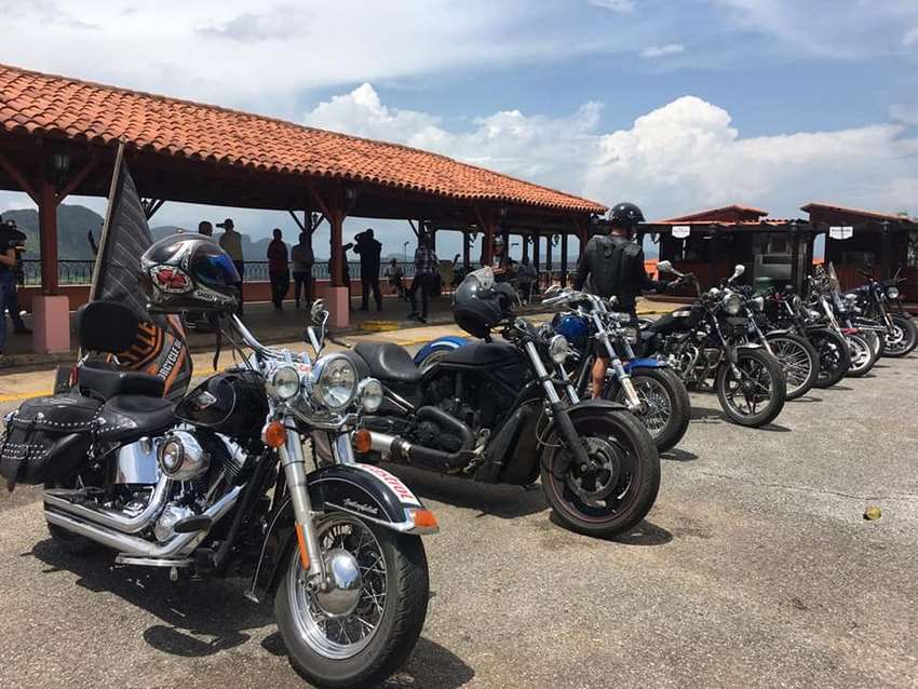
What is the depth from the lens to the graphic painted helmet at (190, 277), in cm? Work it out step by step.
Opposite edges: (142, 273), (239, 274)
True size across the line of sight ≈ 35.1 cm
Size in pixels = sqrt((239 - 142)^2 + (274 - 273)^2) = 97 px
Focal length ≈ 740 px
Depth = focal length * true size / size in pixels = 740 * 35.1 / 97 = 267.8 cm
